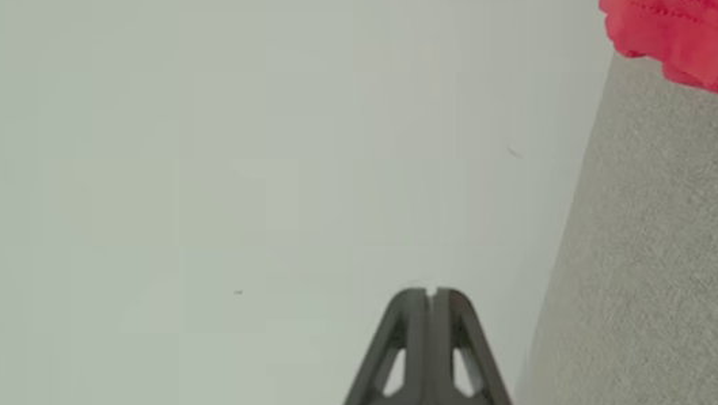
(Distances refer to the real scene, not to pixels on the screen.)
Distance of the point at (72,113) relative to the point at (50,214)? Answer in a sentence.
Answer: My estimate is 82 mm.
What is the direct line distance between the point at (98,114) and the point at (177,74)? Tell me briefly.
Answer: About 67 mm, straight-line.
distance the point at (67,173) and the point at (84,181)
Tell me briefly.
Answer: Roughly 14 mm.
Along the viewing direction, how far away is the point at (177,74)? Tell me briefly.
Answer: Looks like 519 mm.
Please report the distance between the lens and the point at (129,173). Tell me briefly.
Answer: 537 mm, roughly.
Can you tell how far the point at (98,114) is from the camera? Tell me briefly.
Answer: Estimated at 525 mm.
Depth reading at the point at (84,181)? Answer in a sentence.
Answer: The camera is 538 mm from the point at (84,181).
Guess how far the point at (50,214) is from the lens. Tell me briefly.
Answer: Roughly 544 mm from the viewpoint.
